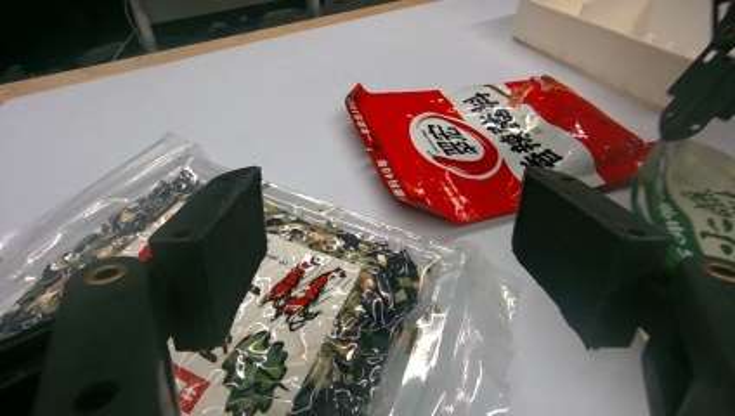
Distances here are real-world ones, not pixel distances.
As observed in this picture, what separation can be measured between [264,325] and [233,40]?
0.408 metres

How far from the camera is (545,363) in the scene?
0.184 m

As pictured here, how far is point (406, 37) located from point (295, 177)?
0.283m

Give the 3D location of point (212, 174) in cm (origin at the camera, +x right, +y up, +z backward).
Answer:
(-10.4, 2.3, -25.3)

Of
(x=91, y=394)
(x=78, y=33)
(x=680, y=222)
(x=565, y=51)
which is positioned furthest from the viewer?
(x=78, y=33)

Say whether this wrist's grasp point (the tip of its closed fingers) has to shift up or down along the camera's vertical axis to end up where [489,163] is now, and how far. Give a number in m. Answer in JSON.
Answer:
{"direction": "up", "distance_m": 0.028}

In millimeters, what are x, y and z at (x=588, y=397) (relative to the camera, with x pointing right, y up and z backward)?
(103, -88, -174)

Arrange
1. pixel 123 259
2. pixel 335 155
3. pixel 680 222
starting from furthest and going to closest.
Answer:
pixel 335 155 → pixel 680 222 → pixel 123 259

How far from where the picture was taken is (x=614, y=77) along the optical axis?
37.7 centimetres

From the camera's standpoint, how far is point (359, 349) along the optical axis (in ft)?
0.561

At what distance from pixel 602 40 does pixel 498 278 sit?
0.303m

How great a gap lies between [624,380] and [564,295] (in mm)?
137

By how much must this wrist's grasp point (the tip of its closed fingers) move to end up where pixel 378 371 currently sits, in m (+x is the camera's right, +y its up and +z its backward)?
(0.000, -0.077, -0.058)

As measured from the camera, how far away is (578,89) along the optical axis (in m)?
0.385

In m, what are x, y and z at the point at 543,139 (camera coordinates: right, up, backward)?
(0.139, 0.054, -0.296)

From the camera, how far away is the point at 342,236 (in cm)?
21.9

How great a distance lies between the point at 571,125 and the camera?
0.973 ft

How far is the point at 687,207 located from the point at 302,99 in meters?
0.285

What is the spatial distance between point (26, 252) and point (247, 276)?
0.611 feet

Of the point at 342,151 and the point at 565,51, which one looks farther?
the point at 565,51

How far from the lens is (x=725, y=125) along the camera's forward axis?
34.9 cm

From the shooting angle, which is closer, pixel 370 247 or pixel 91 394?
pixel 91 394

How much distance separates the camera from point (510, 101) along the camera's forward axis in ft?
1.093

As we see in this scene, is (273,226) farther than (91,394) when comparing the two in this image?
Yes

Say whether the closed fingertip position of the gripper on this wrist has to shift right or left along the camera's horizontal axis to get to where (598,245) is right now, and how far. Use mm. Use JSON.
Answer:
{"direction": "right", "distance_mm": 42}

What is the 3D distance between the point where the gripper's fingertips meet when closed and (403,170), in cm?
15.4

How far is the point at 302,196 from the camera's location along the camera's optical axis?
24.4cm
